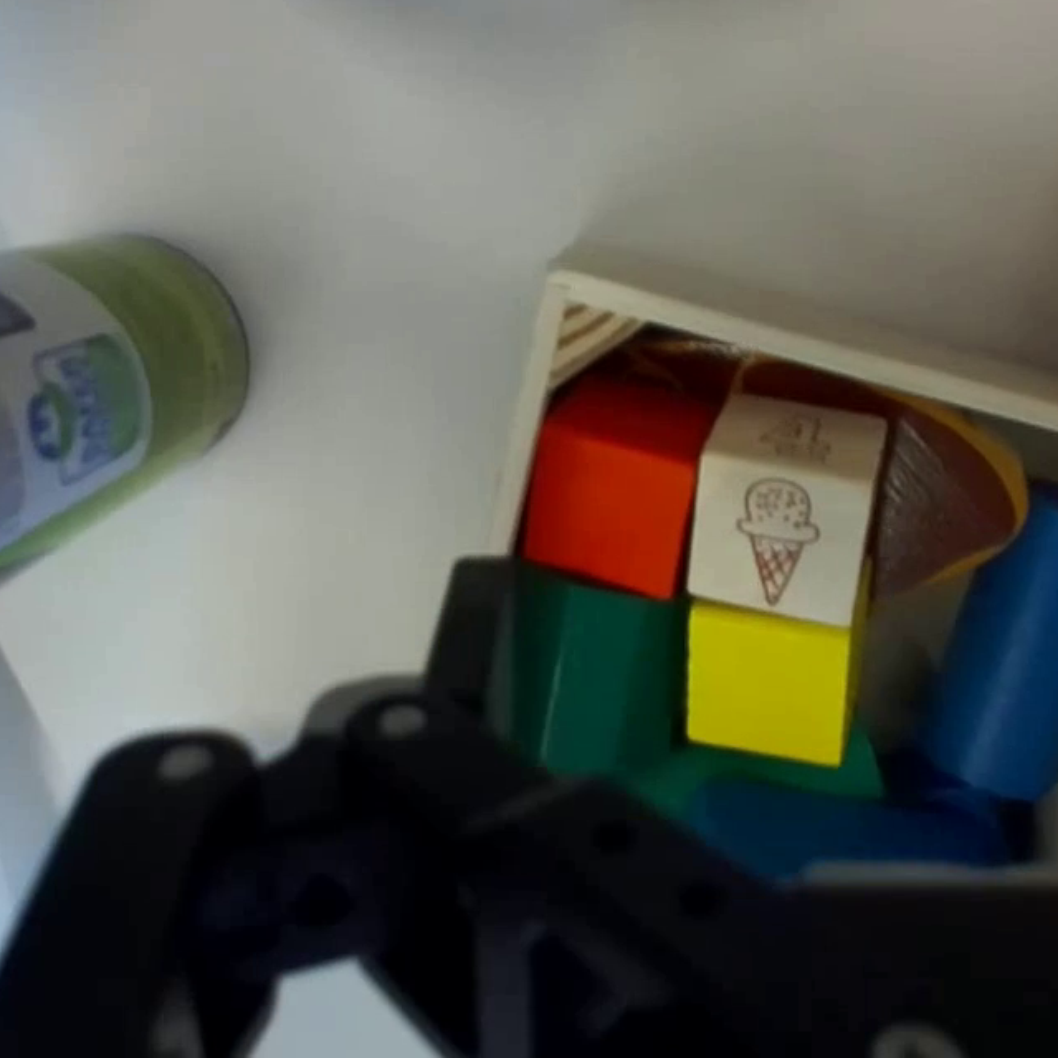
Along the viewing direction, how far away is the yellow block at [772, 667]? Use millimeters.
About 221 millimeters.

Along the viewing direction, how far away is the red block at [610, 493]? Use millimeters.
About 216 millimeters.

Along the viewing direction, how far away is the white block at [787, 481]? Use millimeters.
About 209 millimeters.

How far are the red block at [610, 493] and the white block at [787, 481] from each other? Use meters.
About 0.031 meters.

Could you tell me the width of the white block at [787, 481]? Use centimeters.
About 3.0 centimeters.

